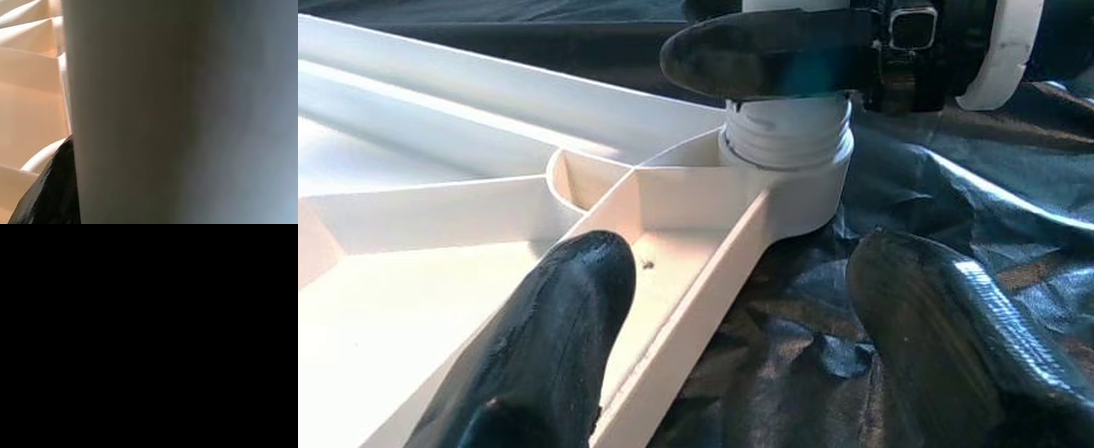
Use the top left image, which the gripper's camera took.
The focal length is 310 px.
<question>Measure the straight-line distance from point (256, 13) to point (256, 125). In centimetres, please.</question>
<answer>1.8 centimetres.</answer>
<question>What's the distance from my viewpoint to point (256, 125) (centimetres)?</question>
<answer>5.1 centimetres.</answer>
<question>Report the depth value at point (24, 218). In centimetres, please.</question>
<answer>6.0 centimetres.</answer>
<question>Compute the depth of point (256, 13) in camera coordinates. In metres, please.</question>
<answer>0.044 metres.</answer>
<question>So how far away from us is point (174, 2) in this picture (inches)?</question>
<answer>1.7 inches.</answer>
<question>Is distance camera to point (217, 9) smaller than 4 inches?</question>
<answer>Yep.</answer>
